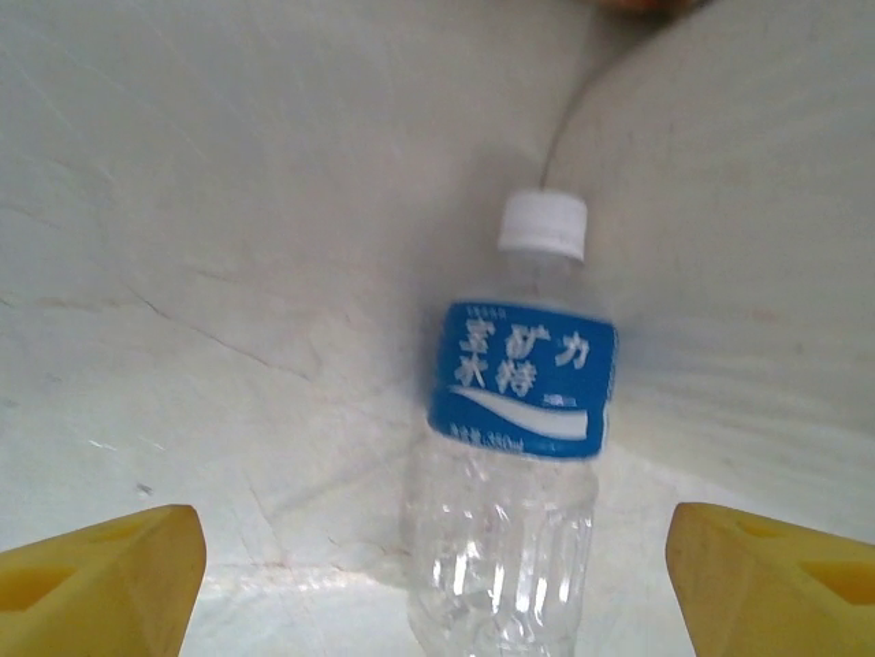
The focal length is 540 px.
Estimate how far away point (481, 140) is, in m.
0.22
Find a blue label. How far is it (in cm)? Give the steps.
Position in the image: (524, 383)
Edges: (438, 366), (610, 394)
Size in pixels = √((610 - 438)² + (394 - 366)²) = 174 px
True size ≈ 5.7 cm
Distance = focal length × true size / size in pixels = 540 × 5.7 / 174 = 17.7 cm
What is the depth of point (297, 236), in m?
0.19
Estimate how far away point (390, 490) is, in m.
0.21
